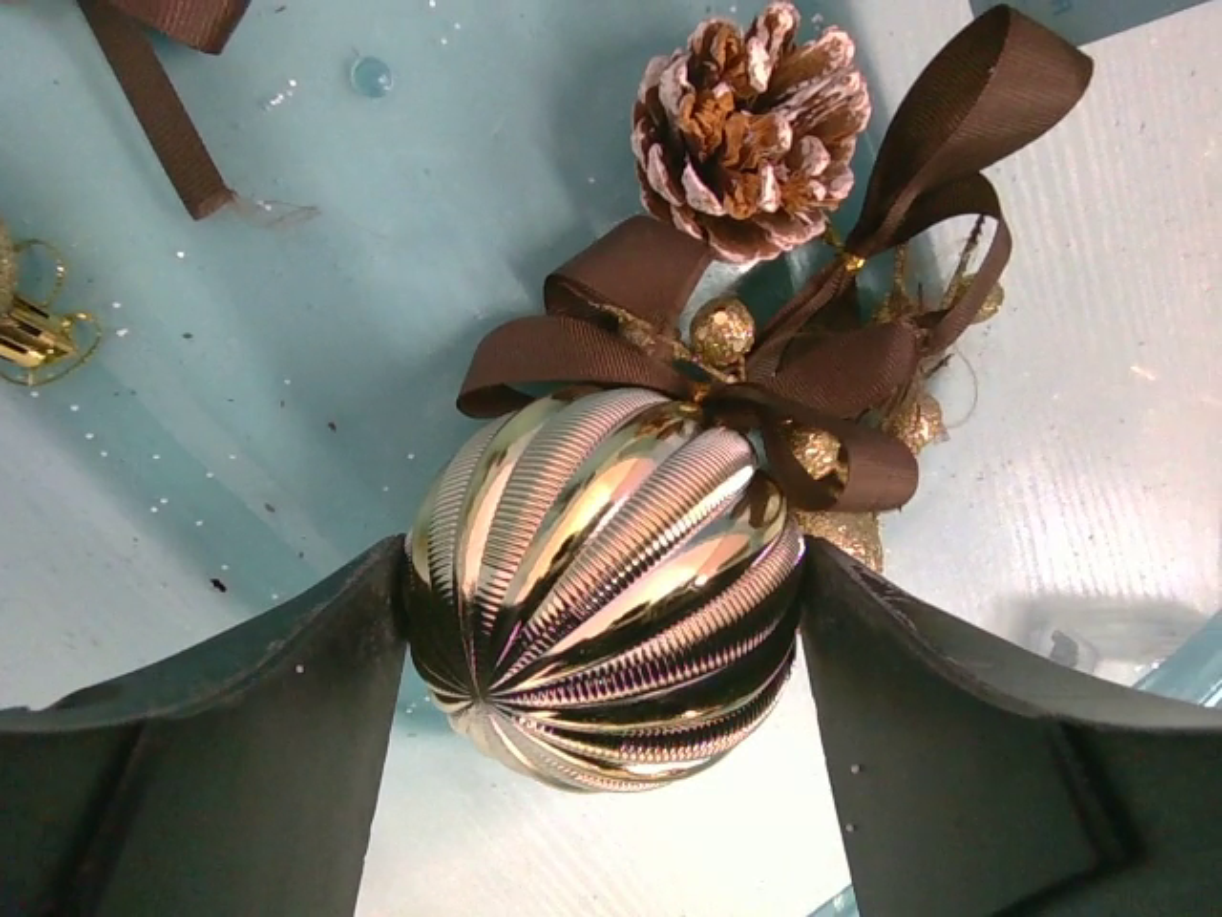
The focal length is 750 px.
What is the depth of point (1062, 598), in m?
0.245
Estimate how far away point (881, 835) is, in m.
0.102
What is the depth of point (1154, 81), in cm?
19.3
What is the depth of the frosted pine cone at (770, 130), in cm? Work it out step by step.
Actual size: about 4.5 cm
Opposite edges: (637, 166), (869, 104)
Size in pixels = sqrt((869 - 637)^2 + (166 - 104)^2) = 240 px
Distance = focal length * actual size / size in pixels = 750 * 4.5 / 240 = 14.1 cm
